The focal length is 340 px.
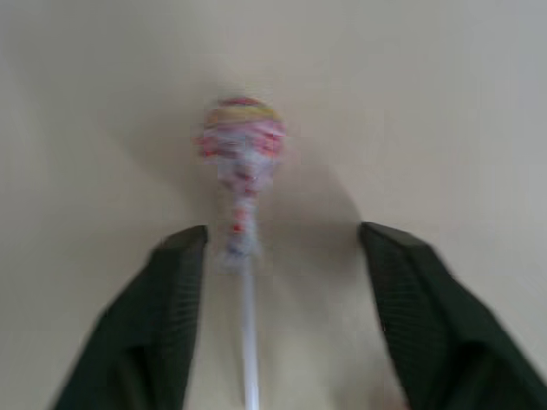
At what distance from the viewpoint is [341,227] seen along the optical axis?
0.102 m

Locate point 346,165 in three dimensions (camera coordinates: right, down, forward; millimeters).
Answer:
(22, -12, 102)

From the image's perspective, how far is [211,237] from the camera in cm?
10.0

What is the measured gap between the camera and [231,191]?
100 mm

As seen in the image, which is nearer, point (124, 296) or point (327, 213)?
point (124, 296)

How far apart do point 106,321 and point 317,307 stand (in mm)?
59

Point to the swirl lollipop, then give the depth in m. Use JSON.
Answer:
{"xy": [240, 150], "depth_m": 0.086}

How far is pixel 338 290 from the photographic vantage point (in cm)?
10.2

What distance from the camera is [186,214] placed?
0.327 feet

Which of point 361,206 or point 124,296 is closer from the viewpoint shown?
point 124,296

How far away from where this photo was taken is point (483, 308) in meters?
0.065

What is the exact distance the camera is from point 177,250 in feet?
0.243

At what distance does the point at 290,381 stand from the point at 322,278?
0.107 ft

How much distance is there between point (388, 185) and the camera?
103 millimetres

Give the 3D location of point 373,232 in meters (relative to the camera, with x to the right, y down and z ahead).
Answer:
(0.025, 0.007, 0.088)

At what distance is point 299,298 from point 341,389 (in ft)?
0.099

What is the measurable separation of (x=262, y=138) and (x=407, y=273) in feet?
0.155
